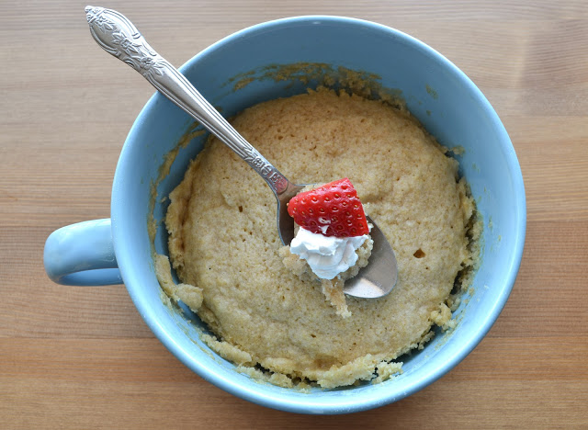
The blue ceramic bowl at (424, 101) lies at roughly 24.5 centimetres from the camera.
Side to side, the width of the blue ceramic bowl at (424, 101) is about 12.0 centimetres.
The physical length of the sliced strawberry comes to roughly 2.3 centimetres.
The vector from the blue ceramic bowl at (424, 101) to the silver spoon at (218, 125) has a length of 6.8 centimetres.
